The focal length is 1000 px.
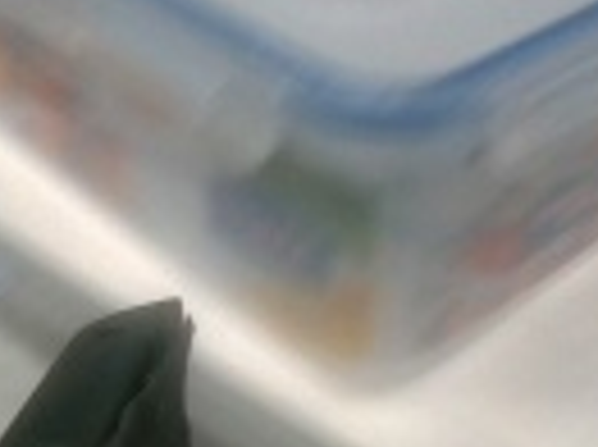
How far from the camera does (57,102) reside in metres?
0.236

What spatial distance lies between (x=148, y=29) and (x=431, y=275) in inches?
2.80

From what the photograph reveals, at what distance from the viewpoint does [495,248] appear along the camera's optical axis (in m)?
0.206

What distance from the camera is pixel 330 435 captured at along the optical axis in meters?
0.201

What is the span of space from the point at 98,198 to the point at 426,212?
9.7cm

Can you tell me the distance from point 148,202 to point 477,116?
0.087 metres

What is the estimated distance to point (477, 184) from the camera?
182mm

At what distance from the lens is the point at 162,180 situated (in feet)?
0.713

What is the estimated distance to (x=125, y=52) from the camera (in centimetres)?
20.4

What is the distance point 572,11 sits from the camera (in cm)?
19.0

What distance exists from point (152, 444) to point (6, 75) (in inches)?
7.20

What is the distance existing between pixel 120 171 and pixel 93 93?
18mm

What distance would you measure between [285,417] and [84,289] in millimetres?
55

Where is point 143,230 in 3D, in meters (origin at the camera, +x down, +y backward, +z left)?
(0.002, -0.233, 0.036)

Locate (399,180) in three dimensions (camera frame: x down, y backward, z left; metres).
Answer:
(-0.007, -0.168, -0.017)

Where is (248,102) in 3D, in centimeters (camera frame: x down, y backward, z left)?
(-2.1, -17.9, 0.9)

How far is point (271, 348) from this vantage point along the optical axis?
21.6 centimetres

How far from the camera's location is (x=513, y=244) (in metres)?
0.214
